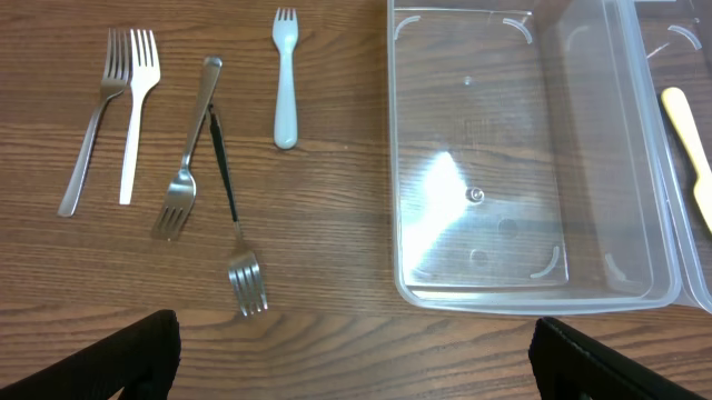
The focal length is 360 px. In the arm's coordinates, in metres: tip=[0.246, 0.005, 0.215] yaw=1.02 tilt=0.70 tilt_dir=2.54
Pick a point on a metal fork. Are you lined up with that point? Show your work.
Metal fork: pixel (187, 156)
Going straight down, the gripper lands at: (343, 303)
Gap right in the picture: about -0.148 m
Gap up in the picture: about 0.130 m
Picture right, in the arm's axes = (cos(yaw), sin(yaw)) = (cos(1.02), sin(1.02)) = (0.523, 0.852)
Picture up, in the arm's axes = (-sin(yaw), cos(yaw)) = (-0.852, 0.523)
Move = gap right * picture right + gap up * picture up = -0.148 * (0.523, 0.852) + 0.130 * (-0.852, 0.523) = (-0.188, -0.058) m
Goal = tip + move = (0.246, 0.005) + (-0.188, -0.058) = (0.058, -0.053) m
Length of the move = sqrt((-0.188)^2 + (-0.058)^2) = 0.197 m
Lined up (within 0.02 m)? 0.197 >= 0.02, so no
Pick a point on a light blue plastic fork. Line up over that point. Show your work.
Light blue plastic fork: pixel (287, 77)
Going straight down, the gripper lands at: (343, 303)
Gap right in the picture: about -0.060 m
Gap up in the picture: about 0.216 m
Picture right, in the arm's axes = (cos(yaw), sin(yaw)) = (cos(1.02), sin(1.02)) = (0.523, 0.852)
Picture up, in the arm's axes = (-sin(yaw), cos(yaw)) = (-0.852, 0.523)
Move = gap right * picture right + gap up * picture up = -0.060 * (0.523, 0.852) + 0.216 * (-0.852, 0.523) = (-0.215, 0.062) m
Goal = tip + move = (0.246, 0.005) + (-0.215, 0.062) = (0.031, 0.067) m
Length of the move = sqrt((-0.215)^2 + 0.062^2) = 0.224 m
Lined up before the move (within 0.02 m)? 0.224 >= 0.02, so no
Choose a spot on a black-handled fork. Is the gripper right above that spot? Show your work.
Black-handled fork: pixel (237, 240)
Going straight down, the gripper lands at: (343, 303)
Gap right in the picture: about -0.094 m
Gap up in the picture: about 0.052 m
Picture right, in the arm's axes = (cos(yaw), sin(yaw)) = (cos(1.02), sin(1.02)) = (0.523, 0.852)
Picture up, in the arm's axes = (-sin(yaw), cos(yaw)) = (-0.852, 0.523)
Move = gap right * picture right + gap up * picture up = -0.094 * (0.523, 0.852) + 0.052 * (-0.852, 0.523) = (-0.093, -0.053) m
Goal = tip + move = (0.246, 0.005) + (-0.093, -0.053) = (0.153, -0.048) m
Length of the move = sqrt((-0.093)^2 + (-0.053)^2) = 0.107 m
Lined up (within 0.02 m)? 0.107 >= 0.02, so no
